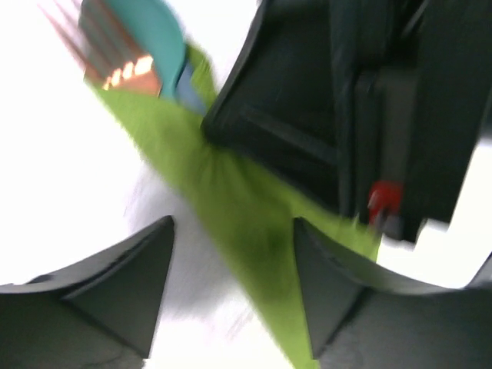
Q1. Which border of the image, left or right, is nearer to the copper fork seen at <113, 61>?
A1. left

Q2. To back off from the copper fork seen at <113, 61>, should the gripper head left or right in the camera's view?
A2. right

